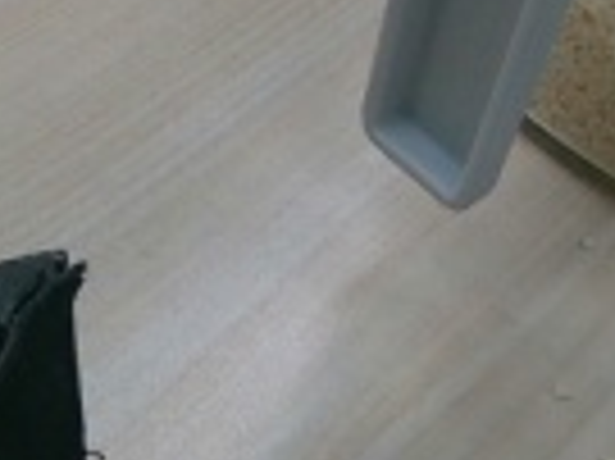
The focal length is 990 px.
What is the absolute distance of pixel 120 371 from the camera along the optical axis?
0.488 feet

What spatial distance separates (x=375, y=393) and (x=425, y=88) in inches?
1.82

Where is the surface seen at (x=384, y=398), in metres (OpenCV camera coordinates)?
(0.012, 0.025, 0.149)

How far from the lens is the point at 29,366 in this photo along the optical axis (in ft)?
0.28

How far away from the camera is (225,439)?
0.471 ft

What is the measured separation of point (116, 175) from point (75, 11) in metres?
0.04

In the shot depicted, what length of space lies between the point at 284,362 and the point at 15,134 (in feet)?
0.21

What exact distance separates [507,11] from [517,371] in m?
0.06

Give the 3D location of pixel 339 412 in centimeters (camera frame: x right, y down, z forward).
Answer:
(0.5, 2.7, 14.7)

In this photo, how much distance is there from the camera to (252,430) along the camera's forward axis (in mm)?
145

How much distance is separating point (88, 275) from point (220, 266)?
21 mm

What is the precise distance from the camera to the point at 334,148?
0.576 ft

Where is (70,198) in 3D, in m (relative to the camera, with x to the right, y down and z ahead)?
(-0.039, -0.005, 0.166)

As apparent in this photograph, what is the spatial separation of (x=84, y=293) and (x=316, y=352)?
37mm

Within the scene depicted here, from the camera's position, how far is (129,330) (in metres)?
0.15

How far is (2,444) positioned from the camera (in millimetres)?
79

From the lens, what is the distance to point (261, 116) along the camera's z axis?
179 millimetres

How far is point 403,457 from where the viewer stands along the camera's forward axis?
14.4 cm
